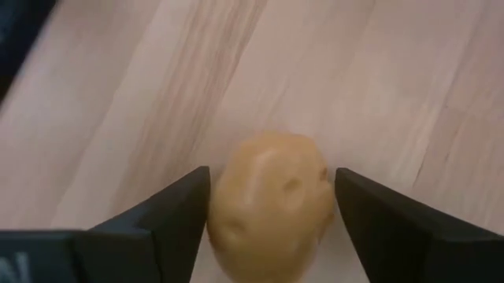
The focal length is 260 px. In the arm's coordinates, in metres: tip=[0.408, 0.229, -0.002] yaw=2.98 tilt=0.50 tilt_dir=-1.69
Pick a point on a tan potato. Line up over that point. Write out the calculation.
Tan potato: at (268, 202)
Where the gripper would land: (275, 182)
Error right in the image ≈ -0.004 m
Error up in the image ≈ -0.006 m
Image right, in the arm's axes = (cos(yaw), sin(yaw)) = (cos(2.98), sin(2.98)) = (-0.987, 0.161)
Image up, in the arm's axes = (-sin(yaw), cos(yaw)) = (-0.161, -0.987)
Move = error right × image right + error up × image up = -0.004 × (-0.987, 0.161) + (-0.006) × (-0.161, -0.987) = (0.005, 0.005) m
Goal = tip + move = (0.408, 0.229) + (0.005, 0.005) = (0.413, 0.234) m
Length of the move = √(0.005² + 0.005²) = 0.007 m
Lined up before moving (within 0.02 m)? 0.007 < 0.02, so yes
